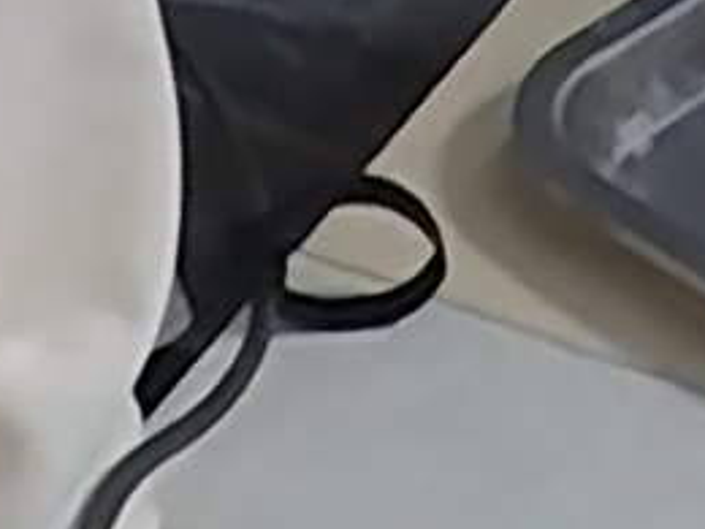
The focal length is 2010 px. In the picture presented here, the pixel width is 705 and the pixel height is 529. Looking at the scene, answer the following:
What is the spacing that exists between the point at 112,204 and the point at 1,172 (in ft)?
0.06

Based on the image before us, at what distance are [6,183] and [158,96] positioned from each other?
0.03 m

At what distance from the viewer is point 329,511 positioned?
397 mm

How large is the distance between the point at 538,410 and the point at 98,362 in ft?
0.45

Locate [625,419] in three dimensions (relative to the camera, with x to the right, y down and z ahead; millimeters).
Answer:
(57, 32, 418)

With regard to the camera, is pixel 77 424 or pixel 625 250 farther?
pixel 625 250

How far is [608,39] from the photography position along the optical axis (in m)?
0.48

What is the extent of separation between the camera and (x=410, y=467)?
40.8cm

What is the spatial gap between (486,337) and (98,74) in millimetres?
148

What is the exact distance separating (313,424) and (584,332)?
0.07m

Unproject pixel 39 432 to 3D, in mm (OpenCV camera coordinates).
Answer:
(-45, 24, 297)

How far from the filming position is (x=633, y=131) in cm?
47.4

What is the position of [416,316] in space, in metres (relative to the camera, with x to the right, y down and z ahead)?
(0.014, 0.011, 0.435)

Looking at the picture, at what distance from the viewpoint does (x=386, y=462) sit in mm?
408

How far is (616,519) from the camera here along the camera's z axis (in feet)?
1.31

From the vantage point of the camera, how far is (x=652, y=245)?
428 mm

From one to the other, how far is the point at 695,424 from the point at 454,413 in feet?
0.17

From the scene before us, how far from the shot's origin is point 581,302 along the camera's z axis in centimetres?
44.0

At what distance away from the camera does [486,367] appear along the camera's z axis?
0.43m
